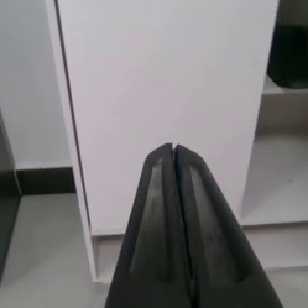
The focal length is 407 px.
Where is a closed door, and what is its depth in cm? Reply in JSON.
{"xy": [167, 59], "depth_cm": 45.8}
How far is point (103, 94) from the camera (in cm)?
47.8
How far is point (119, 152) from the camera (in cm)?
53.1
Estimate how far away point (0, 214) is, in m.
0.74
